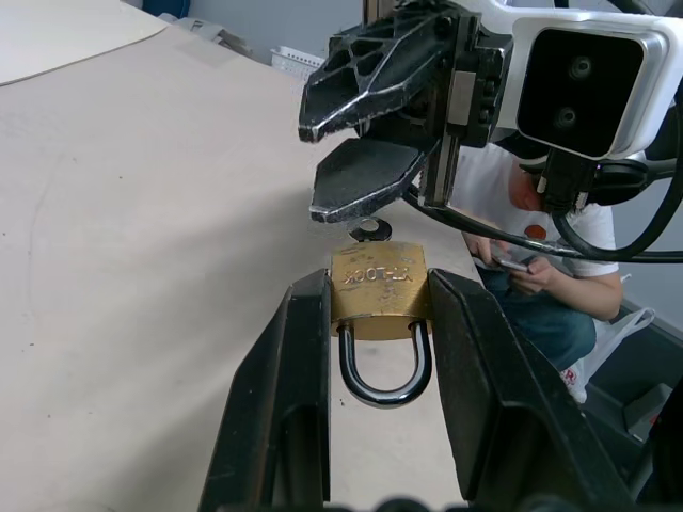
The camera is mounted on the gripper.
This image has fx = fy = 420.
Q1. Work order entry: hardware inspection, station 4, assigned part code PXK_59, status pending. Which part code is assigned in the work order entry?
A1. PXK_59

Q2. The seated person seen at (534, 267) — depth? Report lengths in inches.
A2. 36.2 in.

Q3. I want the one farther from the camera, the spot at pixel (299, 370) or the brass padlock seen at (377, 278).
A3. The brass padlock seen at (377, 278).

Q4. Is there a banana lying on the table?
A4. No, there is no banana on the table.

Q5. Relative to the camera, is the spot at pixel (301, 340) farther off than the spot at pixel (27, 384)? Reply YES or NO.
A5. NO.

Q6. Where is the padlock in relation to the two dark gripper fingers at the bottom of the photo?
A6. The padlock is held between the two dark gripper fingers.

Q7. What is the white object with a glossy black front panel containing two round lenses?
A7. A camera

